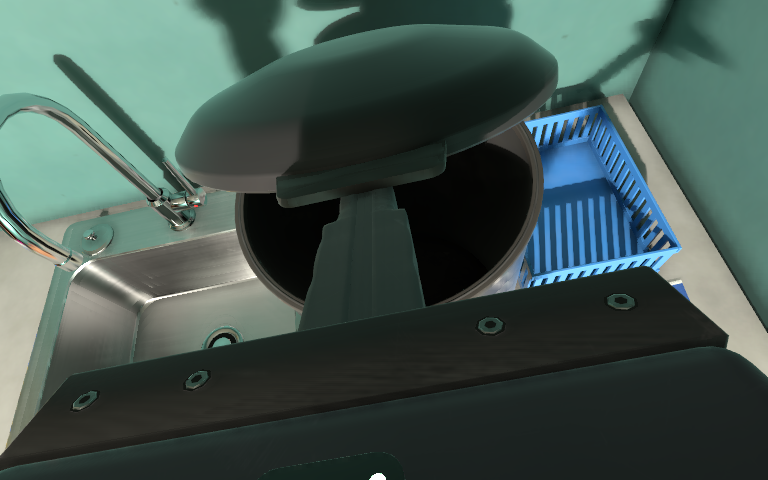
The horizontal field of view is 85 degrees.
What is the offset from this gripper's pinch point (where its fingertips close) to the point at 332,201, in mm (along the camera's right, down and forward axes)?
(-58, -33, 329)

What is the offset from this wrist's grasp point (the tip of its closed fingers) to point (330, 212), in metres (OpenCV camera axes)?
(-0.061, -0.020, 0.338)

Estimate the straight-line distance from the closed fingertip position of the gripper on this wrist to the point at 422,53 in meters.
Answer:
0.093

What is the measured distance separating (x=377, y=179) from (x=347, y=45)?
0.131 meters

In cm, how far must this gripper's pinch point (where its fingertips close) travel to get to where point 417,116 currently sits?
4.5

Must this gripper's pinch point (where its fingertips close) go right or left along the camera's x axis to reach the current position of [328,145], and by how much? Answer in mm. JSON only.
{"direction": "left", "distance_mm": 19}

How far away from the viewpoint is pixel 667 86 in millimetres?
675

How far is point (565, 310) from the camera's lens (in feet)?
0.222

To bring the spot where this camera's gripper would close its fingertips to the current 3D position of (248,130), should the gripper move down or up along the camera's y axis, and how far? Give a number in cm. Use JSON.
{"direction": "up", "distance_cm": 3.8}

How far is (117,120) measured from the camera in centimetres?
66.9

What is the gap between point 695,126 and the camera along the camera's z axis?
0.631 meters

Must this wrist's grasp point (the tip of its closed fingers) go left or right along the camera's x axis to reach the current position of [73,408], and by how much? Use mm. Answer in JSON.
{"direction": "left", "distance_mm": 48}

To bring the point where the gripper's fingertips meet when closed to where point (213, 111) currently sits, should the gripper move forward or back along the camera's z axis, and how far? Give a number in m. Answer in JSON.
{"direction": "forward", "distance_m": 0.055}

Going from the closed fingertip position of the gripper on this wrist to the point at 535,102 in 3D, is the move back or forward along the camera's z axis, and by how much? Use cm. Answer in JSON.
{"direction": "forward", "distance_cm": 2.2}

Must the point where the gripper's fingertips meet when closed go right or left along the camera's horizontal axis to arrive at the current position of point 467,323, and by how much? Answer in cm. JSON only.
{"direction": "right", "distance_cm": 1.9}

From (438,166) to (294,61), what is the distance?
14.0 centimetres

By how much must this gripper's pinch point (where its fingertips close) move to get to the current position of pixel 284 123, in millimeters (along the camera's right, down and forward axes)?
(-41, -40, 11)

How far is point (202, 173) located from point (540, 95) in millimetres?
174

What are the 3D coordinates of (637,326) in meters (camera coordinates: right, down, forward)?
(0.037, 0.013, 0.061)

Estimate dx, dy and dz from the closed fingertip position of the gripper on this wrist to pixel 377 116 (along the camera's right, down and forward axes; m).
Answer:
(0.002, -0.040, 0.001)
